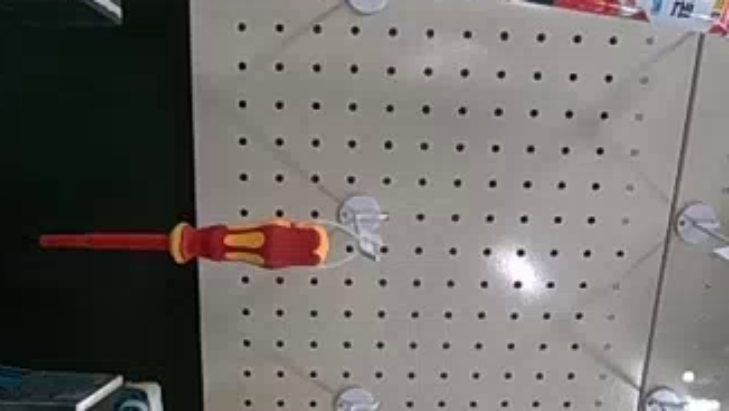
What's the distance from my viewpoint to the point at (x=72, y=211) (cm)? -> 40.0
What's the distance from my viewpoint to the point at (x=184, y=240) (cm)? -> 31.0
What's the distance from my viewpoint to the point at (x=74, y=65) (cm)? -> 37.9
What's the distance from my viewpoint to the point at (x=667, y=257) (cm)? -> 42.1
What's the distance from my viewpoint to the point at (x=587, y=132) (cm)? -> 39.5
